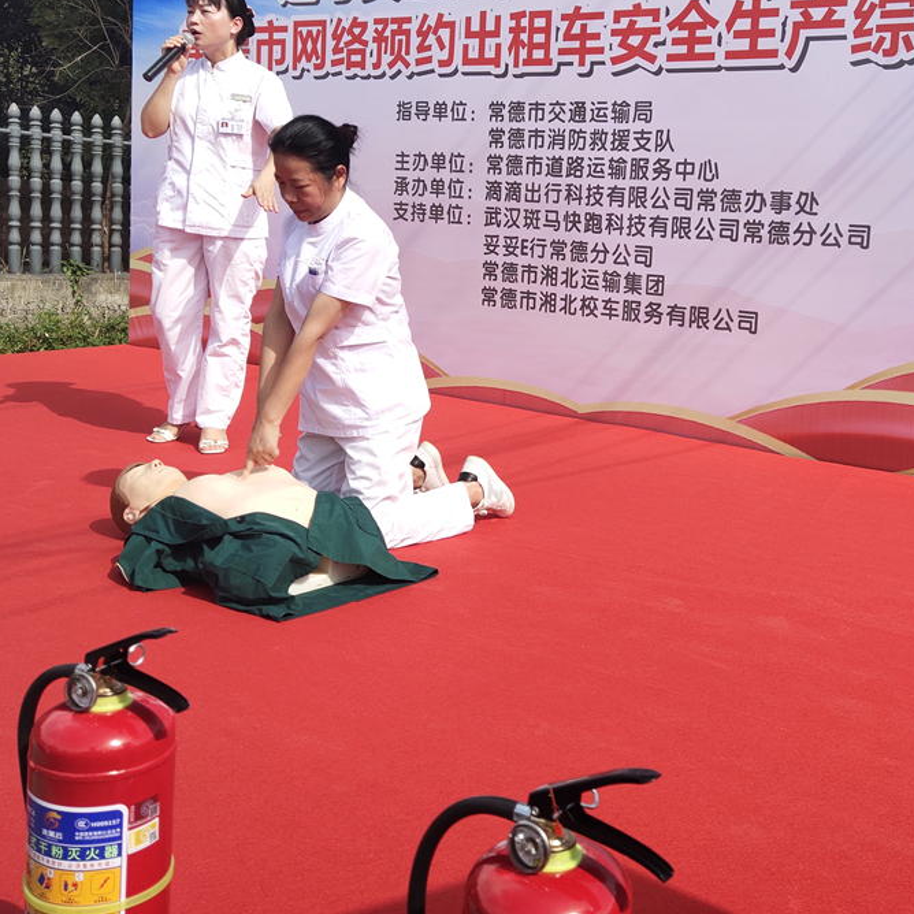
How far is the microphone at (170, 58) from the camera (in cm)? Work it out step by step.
Edges: (143, 80), (190, 34)
Actual span parallel to the image plane ≈ 22.0 cm
Apparent span = √((190 - 143)² + (80 - 34)²) = 66 px
Focal length ≈ 1710 px
Distance from the camera = focal length · actual span / apparent span = 1710 · 22.0 / 66 = 570.0 cm
